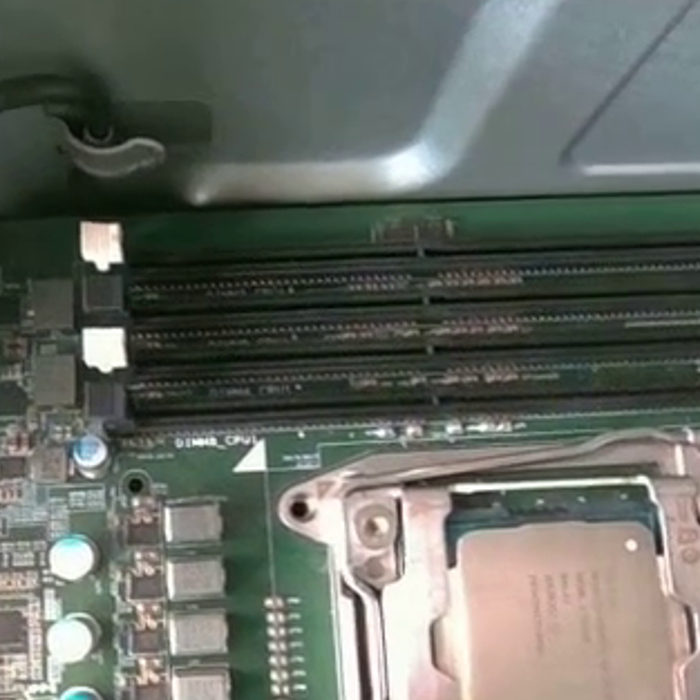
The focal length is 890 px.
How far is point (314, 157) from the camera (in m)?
0.177
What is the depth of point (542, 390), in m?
0.179
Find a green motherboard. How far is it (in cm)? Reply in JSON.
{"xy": [258, 502], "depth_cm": 17.5}
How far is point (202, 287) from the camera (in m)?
0.180
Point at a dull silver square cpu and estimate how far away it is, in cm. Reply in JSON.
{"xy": [566, 647], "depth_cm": 16.4}
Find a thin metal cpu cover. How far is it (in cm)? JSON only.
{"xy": [399, 613], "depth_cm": 16.5}
